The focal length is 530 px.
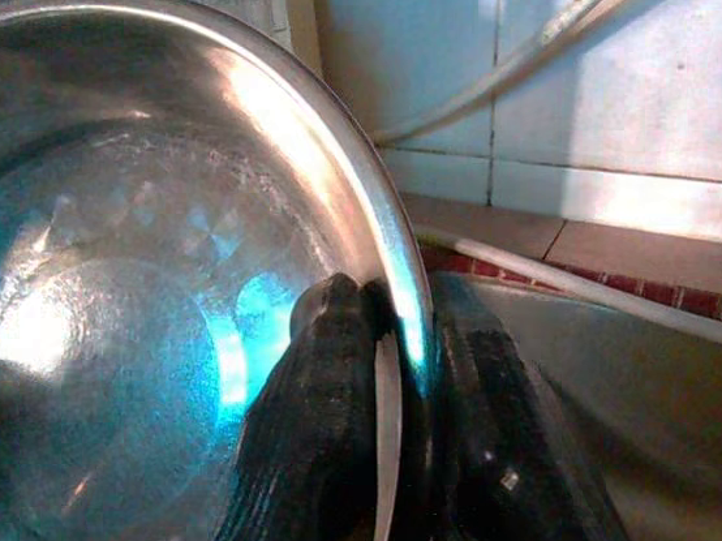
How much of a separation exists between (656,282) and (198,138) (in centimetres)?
26.8

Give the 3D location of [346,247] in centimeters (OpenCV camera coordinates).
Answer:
(-0.3, -0.5, 10.6)

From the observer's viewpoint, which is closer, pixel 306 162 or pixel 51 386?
pixel 306 162

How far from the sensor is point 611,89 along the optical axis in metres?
0.315

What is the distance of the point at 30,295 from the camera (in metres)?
0.139

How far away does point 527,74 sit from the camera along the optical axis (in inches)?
13.21

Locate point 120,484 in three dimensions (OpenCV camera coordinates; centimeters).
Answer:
(-5.8, 5.2, 12.5)

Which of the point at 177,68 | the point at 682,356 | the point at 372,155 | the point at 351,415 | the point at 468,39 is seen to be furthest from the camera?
the point at 468,39

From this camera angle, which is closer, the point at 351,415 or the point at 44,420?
the point at 351,415

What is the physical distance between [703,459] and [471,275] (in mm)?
165

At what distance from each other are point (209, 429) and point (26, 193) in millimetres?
80

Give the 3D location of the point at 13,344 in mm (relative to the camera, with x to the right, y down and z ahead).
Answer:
(-93, 20, 138)

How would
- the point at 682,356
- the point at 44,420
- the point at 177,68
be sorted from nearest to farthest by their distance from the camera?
the point at 177,68 < the point at 44,420 < the point at 682,356

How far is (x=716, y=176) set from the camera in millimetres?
310

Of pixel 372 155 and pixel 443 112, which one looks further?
pixel 443 112

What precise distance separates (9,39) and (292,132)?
6.5 centimetres

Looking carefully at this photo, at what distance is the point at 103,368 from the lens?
131 mm

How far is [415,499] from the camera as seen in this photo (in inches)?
2.91

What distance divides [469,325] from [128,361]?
0.307ft

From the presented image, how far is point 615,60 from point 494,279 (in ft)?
0.478

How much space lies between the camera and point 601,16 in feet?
0.976

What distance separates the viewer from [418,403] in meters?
0.076

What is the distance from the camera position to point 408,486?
0.075 m
